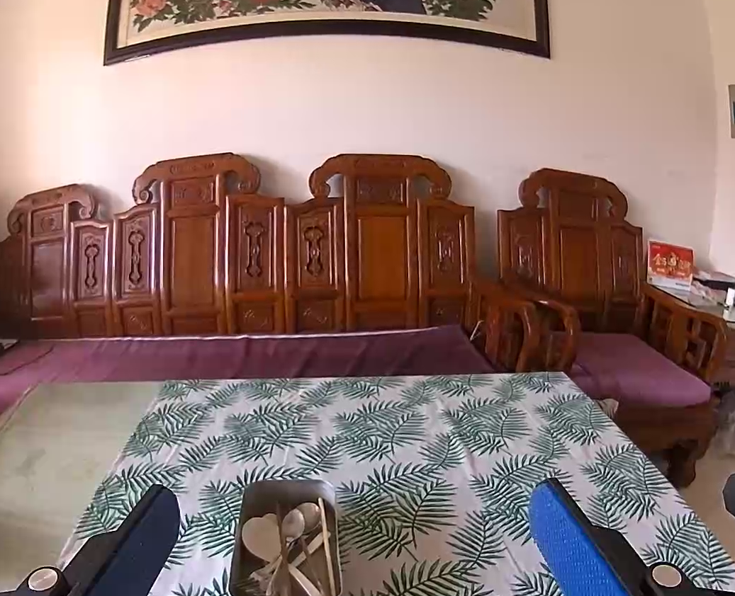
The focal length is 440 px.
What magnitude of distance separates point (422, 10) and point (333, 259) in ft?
3.501

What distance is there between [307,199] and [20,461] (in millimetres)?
1290

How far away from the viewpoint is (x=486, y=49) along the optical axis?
1.500 m

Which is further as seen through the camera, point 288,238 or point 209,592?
point 288,238

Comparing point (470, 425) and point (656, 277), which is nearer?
point (470, 425)

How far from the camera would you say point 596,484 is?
1.942ft

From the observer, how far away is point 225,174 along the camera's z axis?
1532 millimetres

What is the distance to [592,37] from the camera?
1491 mm

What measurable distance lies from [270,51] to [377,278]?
987 mm

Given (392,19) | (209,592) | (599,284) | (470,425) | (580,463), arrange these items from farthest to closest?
(599,284), (392,19), (470,425), (580,463), (209,592)

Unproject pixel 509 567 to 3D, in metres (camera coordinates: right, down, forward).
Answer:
(0.182, 0.327, 0.445)

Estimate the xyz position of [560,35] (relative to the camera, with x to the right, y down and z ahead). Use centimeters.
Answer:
(81.1, -115.3, 148.7)

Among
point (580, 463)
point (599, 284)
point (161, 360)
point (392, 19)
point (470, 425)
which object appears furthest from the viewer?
point (599, 284)

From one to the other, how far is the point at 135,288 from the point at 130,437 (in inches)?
39.53

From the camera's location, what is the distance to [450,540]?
498mm

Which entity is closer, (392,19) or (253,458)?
(253,458)

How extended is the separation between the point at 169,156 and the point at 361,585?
5.324 feet

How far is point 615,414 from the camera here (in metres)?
1.059

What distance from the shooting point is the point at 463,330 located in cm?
157.3

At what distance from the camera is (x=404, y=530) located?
0.516 m

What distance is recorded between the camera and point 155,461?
63.7 cm

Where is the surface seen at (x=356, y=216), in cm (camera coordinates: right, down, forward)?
(-3.8, -30.1, 158.1)

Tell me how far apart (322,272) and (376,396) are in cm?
77.9
